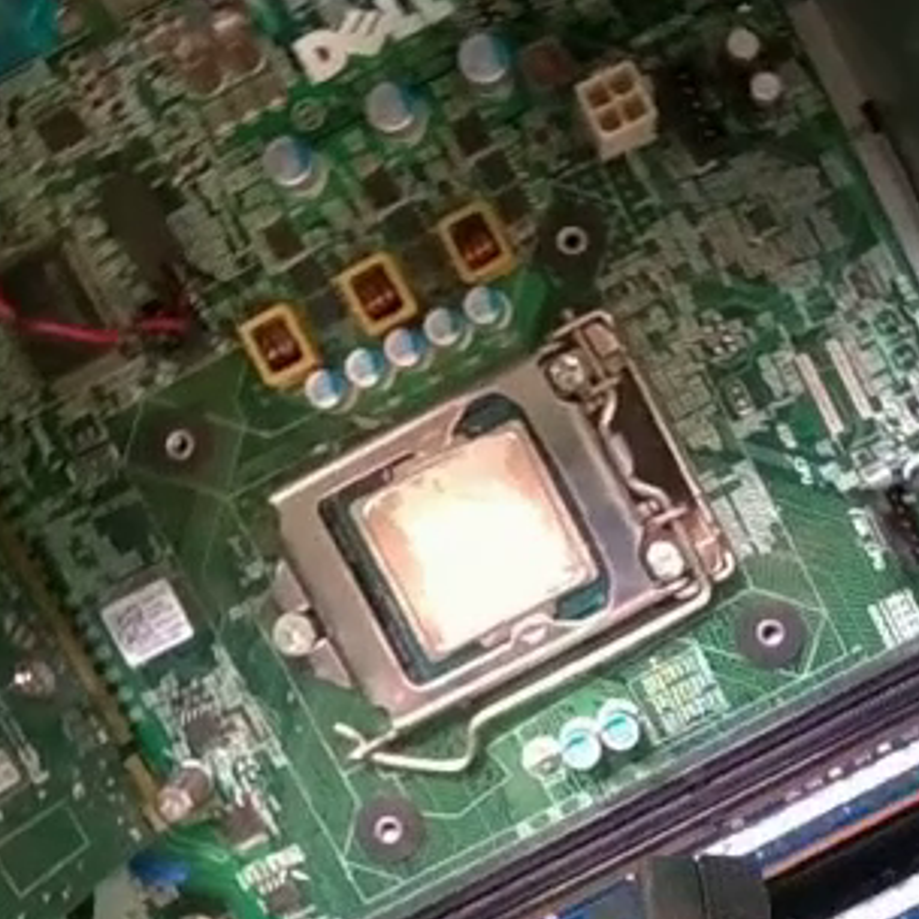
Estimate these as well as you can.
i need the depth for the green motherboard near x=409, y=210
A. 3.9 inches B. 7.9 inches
B. 7.9 inches

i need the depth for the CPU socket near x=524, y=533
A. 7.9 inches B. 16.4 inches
A. 7.9 inches

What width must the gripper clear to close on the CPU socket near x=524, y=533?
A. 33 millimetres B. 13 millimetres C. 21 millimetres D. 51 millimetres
D. 51 millimetres

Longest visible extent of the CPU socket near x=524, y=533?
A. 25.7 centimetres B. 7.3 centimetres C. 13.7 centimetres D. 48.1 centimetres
B. 7.3 centimetres

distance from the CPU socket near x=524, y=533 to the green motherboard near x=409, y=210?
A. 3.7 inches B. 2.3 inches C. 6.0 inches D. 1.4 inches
B. 2.3 inches

